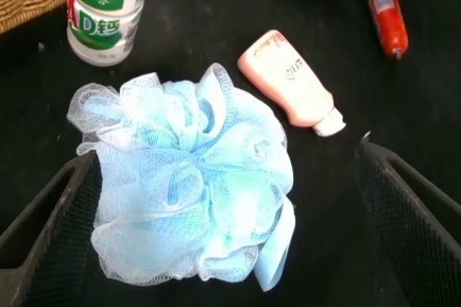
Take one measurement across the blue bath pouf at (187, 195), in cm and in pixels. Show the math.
True size: about 11.7 cm
Edge pixels: (169, 82), (202, 280)
Size in pixels = sqrt((202 - 169)^2 + (280 - 82)^2) = 201 px
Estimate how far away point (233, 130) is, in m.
0.183
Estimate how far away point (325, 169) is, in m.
0.332
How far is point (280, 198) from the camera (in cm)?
19.8
